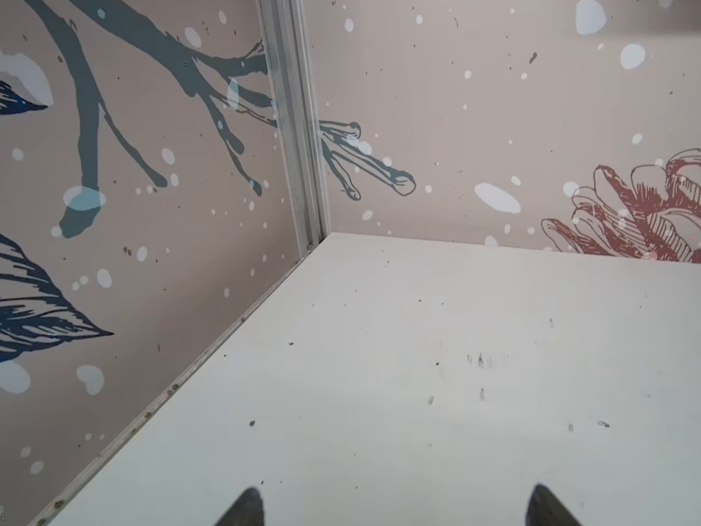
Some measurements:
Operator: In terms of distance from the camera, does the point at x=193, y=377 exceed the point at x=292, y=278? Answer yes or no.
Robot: no
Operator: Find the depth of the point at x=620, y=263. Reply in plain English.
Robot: Looking through the camera, the point at x=620, y=263 is about 42.0 cm away.
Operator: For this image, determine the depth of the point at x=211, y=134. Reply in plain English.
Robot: The point at x=211, y=134 is at a depth of 43.2 cm.
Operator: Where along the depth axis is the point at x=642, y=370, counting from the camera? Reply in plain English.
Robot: The point at x=642, y=370 appears at a camera distance of 28.0 cm.
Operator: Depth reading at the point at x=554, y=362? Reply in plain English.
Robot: Looking through the camera, the point at x=554, y=362 is about 30.0 cm away.
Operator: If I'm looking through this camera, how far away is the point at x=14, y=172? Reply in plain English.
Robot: The picture puts the point at x=14, y=172 at a depth of 28.0 cm.
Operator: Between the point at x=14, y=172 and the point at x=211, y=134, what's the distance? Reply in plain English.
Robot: The point at x=14, y=172 and the point at x=211, y=134 are 18.4 cm apart.
